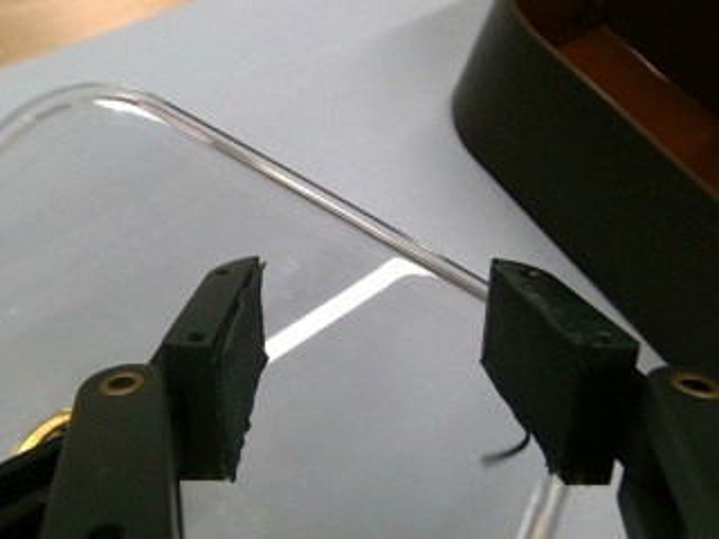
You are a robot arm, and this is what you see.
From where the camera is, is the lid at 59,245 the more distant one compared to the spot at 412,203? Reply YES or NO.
NO
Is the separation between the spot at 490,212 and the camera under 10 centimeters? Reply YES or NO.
NO
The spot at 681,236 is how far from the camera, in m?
0.165 meters
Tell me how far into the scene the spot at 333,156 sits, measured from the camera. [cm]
21.2 centimeters
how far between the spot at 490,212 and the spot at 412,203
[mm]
34 millimeters
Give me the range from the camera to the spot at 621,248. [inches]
7.3 inches
